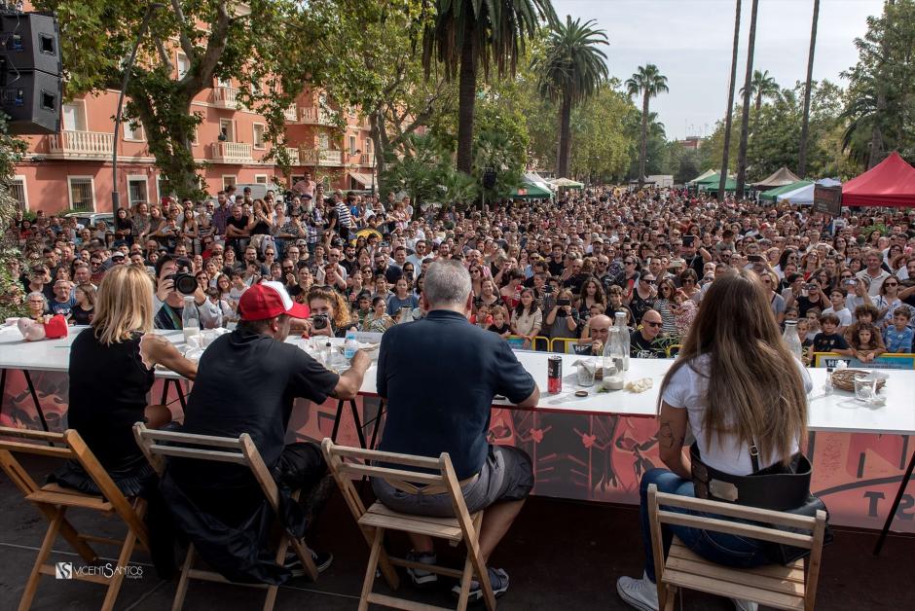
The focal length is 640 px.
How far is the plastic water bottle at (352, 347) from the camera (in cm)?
411.7
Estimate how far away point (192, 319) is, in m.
4.72
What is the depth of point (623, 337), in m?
3.67
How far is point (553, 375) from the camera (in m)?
3.38
